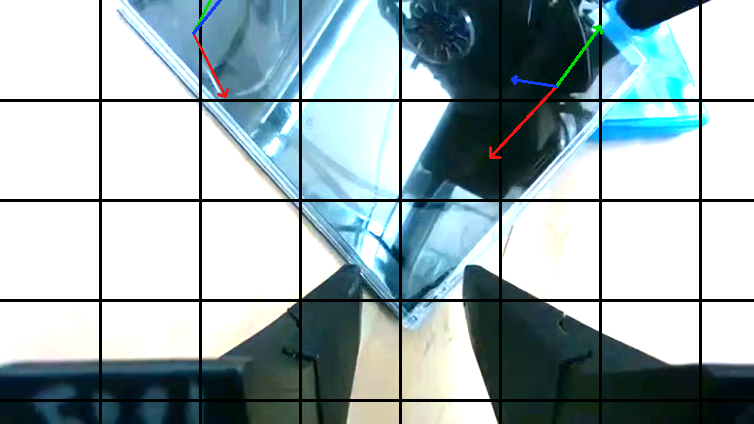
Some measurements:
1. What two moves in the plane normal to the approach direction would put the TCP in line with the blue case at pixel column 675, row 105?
Shift 127 millimeters right and 44 millimeters up.
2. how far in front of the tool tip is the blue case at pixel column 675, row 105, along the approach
Something like 86 millimeters.
